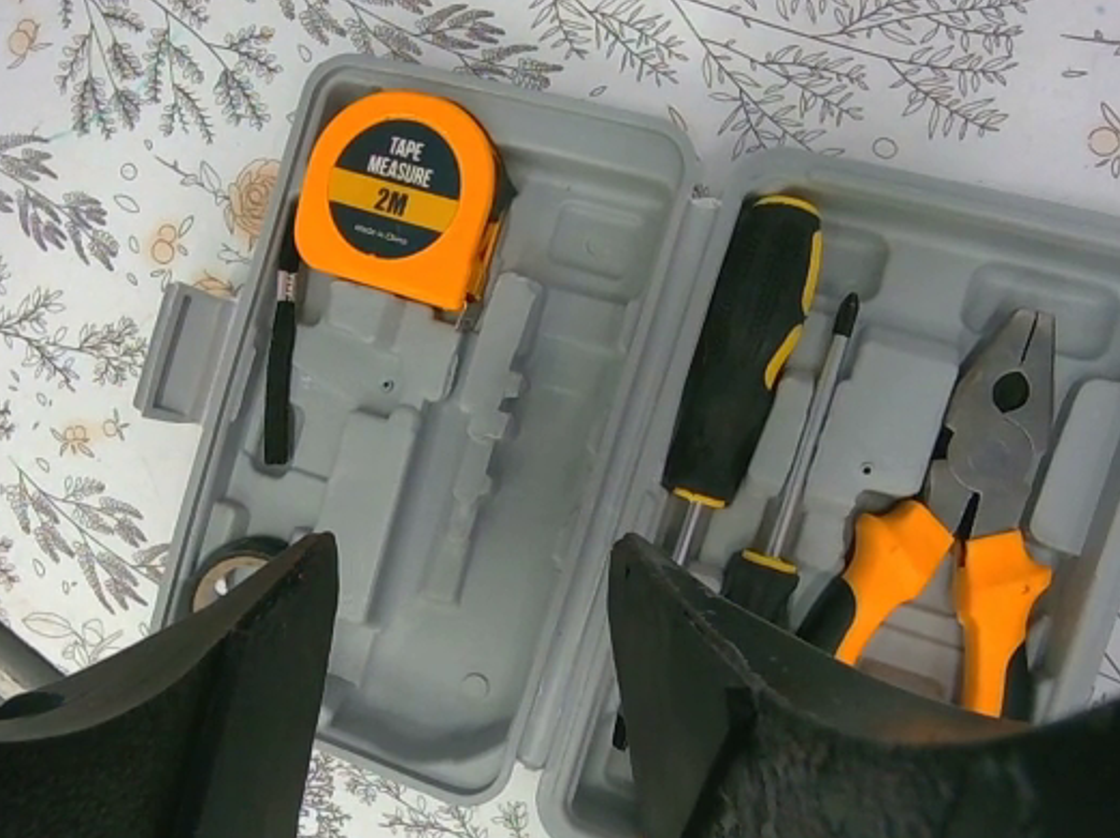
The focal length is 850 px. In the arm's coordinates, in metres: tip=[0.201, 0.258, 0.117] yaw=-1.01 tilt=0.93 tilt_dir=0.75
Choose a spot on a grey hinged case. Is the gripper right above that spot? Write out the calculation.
Grey hinged case: at (478, 467)
Where the gripper would land: (557, 524)
Error right in the image ≈ -0.022 m
Error up in the image ≈ 0.017 m
Image right, in the arm's axes = (cos(yaw), sin(yaw)) = (cos(-1.01), sin(-1.01)) = (0.532, -0.847)
Image up, in the arm's axes = (-sin(yaw), cos(yaw)) = (0.847, 0.532)
Move = error right · image right + error up · image up = -0.022 · (0.532, -0.847) + 0.017 · (0.847, 0.532) = (0.003, 0.028) m
New position = tip + move = (0.201, 0.258) + (0.003, 0.028) = (0.204, 0.286) m
Length of the move = √(0.003² + 0.028²) = 0.028 m
Lined up (within 0.02 m)? 0.028 ≥ 0.02, so no
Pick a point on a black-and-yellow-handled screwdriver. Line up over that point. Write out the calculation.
Black-and-yellow-handled screwdriver: at (770, 273)
Where the gripper would land: (557, 524)
Error right in the image ≈ 0.060 m
Error up in the image ≈ 0.067 m
Image right, in the arm's axes = (cos(yaw), sin(yaw)) = (cos(-1.01), sin(-1.01)) = (0.532, -0.847)
Image up, in the arm's axes = (-sin(yaw), cos(yaw)) = (0.847, 0.532)
Move = error right · image right + error up · image up = 0.060 · (0.532, -0.847) + 0.067 · (0.847, 0.532) = (0.089, -0.015) m
New position = tip + move = (0.201, 0.258) + (0.089, -0.015) = (0.290, 0.243) m
Length of the move = √(0.089² + (-0.015)²) = 0.090 m
Lined up already (within 0.02 m)? 0.090 ≥ 0.02, so no
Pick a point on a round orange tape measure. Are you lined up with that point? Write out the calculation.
Round orange tape measure: at (407, 194)
Where the gripper would land: (557, 524)
Error right in the image ≈ -0.040 m
Error up in the image ≈ 0.095 m
Image right, in the arm's axes = (cos(yaw), sin(yaw)) = (cos(-1.01), sin(-1.01)) = (0.532, -0.847)
Image up, in the arm's axes = (-sin(yaw), cos(yaw)) = (0.847, 0.532)
Move = error right · image right + error up · image up = -0.040 · (0.532, -0.847) + 0.095 · (0.847, 0.532) = (0.059, 0.084) m
New position = tip + move = (0.201, 0.258) + (0.059, 0.084) = (0.260, 0.342) m
Length of the move = √(0.059² + 0.084²) = 0.103 m
Lined up (within 0.02 m)? 0.103 ≥ 0.02, so no
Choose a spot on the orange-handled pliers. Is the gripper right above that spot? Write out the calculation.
Orange-handled pliers: at (998, 417)
Where the gripper would land: (557, 524)
Error right in the image ≈ 0.114 m
Error up in the image ≈ 0.029 m
Image right, in the arm's axes = (cos(yaw), sin(yaw)) = (cos(-1.01), sin(-1.01)) = (0.532, -0.847)
Image up, in the arm's axes = (-sin(yaw), cos(yaw)) = (0.847, 0.532)
Move = error right · image right + error up · image up = 0.114 · (0.532, -0.847) + 0.029 · (0.847, 0.532) = (0.085, -0.081) m
New position = tip + move = (0.201, 0.258) + (0.085, -0.081) = (0.286, 0.177) m
Length of the move = √(0.085² + (-0.081)²) = 0.117 m
Lined up (within 0.02 m)? 0.117 ≥ 0.02, so no
